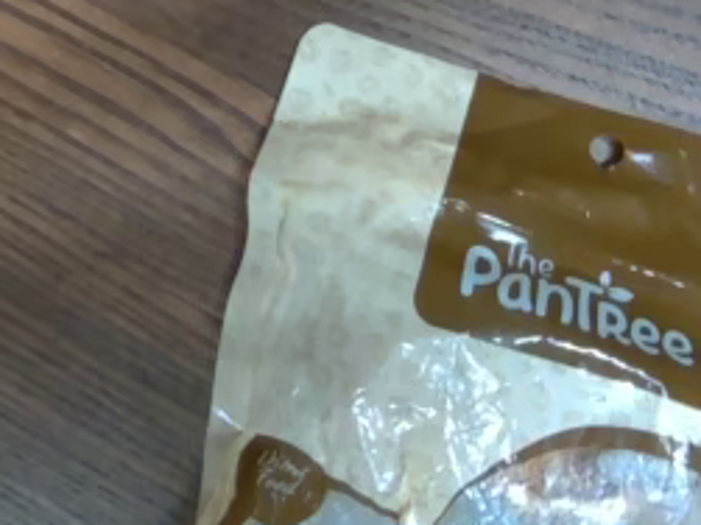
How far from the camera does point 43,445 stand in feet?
0.755

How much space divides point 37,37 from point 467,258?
120mm

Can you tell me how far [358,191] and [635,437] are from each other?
0.080 metres

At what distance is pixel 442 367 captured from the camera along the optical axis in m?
0.204

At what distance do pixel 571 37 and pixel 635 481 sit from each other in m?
0.104

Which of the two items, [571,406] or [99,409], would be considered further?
[99,409]

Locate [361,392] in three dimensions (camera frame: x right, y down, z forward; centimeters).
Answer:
(0.2, 2.9, 20.7)

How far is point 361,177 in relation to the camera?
210 millimetres

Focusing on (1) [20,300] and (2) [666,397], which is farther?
(1) [20,300]

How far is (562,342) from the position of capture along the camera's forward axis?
204mm

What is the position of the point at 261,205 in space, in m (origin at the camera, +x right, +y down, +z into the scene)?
(-0.022, -0.014, 0.214)

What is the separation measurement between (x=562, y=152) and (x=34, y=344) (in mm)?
139

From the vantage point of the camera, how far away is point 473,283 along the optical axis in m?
0.205

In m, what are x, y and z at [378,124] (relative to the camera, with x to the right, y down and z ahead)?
(0.006, -0.033, 0.220)

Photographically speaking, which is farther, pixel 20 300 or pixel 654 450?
pixel 20 300

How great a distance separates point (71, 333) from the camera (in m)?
0.228

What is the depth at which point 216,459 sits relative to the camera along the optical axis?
0.224 meters

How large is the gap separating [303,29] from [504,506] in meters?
0.121

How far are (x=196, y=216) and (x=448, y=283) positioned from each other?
2.58 inches

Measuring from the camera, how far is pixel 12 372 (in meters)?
0.228

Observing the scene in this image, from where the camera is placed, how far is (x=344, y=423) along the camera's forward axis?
21.0 centimetres
